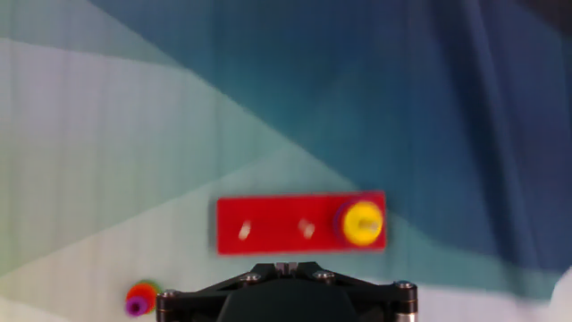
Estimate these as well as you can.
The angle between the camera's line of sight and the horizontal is 85 deg.
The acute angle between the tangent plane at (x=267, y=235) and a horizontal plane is 0 deg.
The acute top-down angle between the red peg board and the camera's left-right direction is 1 deg.
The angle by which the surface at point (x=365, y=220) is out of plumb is 84 deg.
